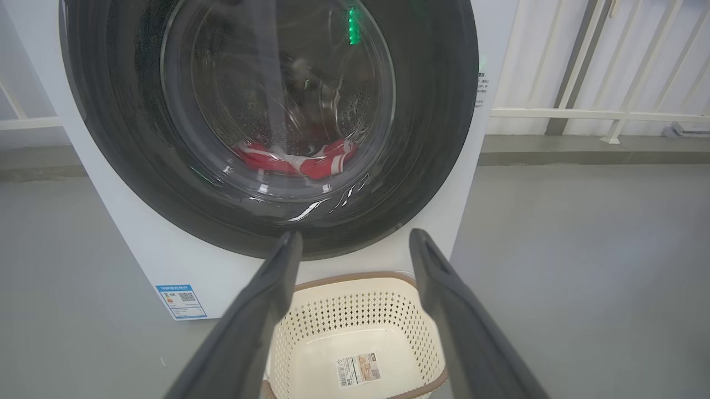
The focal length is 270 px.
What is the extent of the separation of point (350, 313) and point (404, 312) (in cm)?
11.4

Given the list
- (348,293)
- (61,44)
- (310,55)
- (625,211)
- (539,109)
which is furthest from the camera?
(539,109)

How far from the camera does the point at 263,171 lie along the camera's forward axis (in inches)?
18.92

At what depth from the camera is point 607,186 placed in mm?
1190

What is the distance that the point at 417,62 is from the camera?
0.310 m

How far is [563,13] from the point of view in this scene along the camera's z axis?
1149mm

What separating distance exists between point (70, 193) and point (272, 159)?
1096mm

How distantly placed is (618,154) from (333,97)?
5.600 ft

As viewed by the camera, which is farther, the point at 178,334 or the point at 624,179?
the point at 624,179

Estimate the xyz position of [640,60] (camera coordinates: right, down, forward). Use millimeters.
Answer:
(1433, -795, 1265)

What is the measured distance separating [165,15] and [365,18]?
22.7 cm

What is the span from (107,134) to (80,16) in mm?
123

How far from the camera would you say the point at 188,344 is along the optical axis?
56.4 centimetres

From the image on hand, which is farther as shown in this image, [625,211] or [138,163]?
[625,211]

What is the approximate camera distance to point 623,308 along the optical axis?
644 mm

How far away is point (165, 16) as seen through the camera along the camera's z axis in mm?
288

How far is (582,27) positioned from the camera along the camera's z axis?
1178mm

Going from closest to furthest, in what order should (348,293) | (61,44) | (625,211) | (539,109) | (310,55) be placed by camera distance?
(61,44) < (310,55) < (348,293) < (625,211) < (539,109)

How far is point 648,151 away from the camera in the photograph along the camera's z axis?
4.503ft

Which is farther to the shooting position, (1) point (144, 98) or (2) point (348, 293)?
(2) point (348, 293)

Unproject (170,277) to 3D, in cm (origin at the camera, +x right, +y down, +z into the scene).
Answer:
(-35.2, 11.6, 50.7)

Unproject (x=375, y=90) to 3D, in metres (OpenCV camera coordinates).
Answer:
(0.029, -0.180, 0.382)

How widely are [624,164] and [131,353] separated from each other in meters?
2.161
